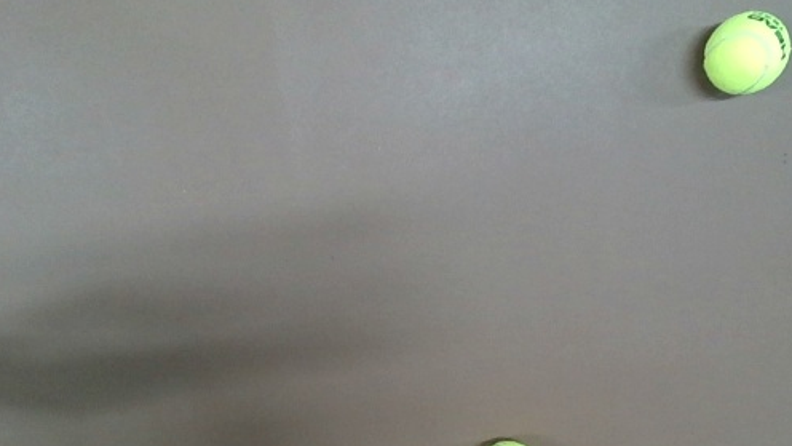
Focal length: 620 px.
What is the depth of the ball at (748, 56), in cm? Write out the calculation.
Physical span ≈ 6.6 cm
Edges: (748, 11), (748, 93)
Span in pixels = 93 − 11 = 82 px
Depth = focal length × physical span ÷ span in pixels = 620 × 6.6 ÷ 82 = 49.9 cm
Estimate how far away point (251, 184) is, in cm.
59.5
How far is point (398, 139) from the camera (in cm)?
58.4
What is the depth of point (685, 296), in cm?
63.3
